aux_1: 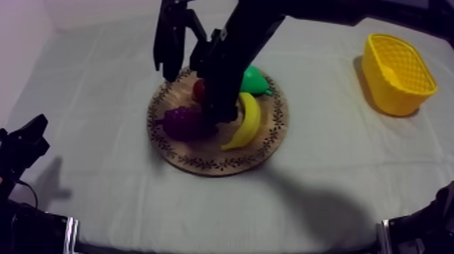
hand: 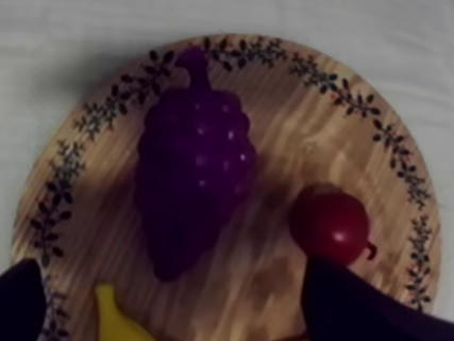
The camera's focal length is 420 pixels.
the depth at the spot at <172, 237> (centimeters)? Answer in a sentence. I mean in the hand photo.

The spot at <172, 237> has a depth from the camera of 23.1 cm.

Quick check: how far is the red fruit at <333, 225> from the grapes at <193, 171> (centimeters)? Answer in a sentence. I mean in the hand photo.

From the red fruit at <333, 225> to the grapes at <193, 171> it is 9.6 cm.

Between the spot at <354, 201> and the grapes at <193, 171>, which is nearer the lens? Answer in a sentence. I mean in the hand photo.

Comparing the grapes at <193, 171> with the spot at <354, 201>, the nearer to the camera is the grapes at <193, 171>.

